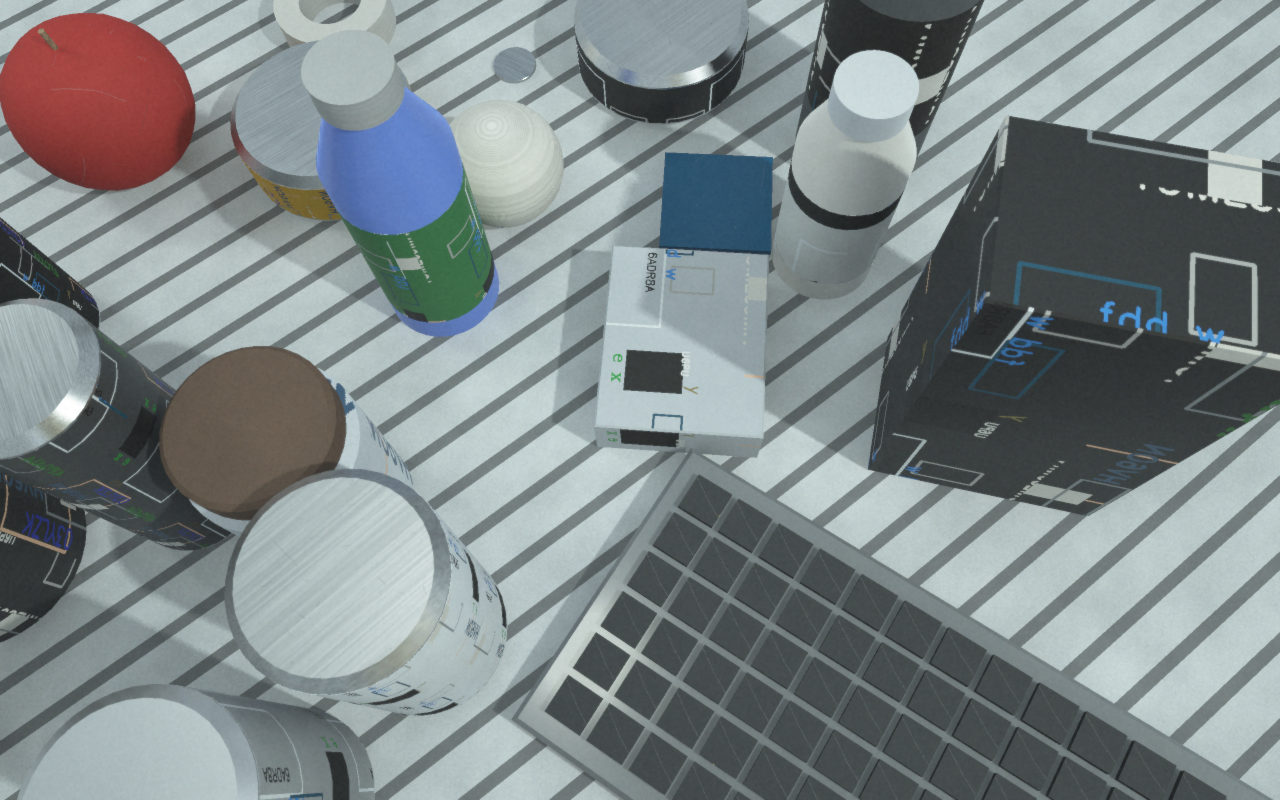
[request] In this picture, how far from the camera is point column 232, row 454? Measure in cm. Leave out the unit.
[reply] 30.6
[request] Please tell me the depth of the jar at pixel column 263, row 433 as seen from the camera. Measure in cm. Leave out the unit.
[reply] 30.8
[request] Where along the depth axis is the ball at pixel column 508, row 161, counting from the camera? Measure in cm. Leave out the unit.
[reply] 40.9
[request] I want to know how far the bottle at pixel column 399, row 186 is from the camera. Measure in cm. Leave out the unit.
[reply] 33.3
[request] Depth estimate for the box at pixel column 684, row 352, please. Measure in cm. Leave out the unit.
[reply] 40.1
[request] Say how far point column 1202, row 774 is from the ball at pixel column 508, row 161. Measure in cm. Leave out the unit.
[reply] 36.2
[request] State how much farther from the camera point column 1075, row 497 is than point column 143, row 428. Measure in cm. Leave out the unit.
[reply] 6.7
